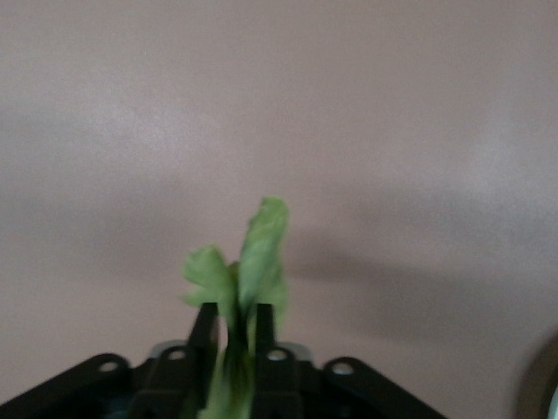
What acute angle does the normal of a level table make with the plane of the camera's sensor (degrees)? 84 degrees
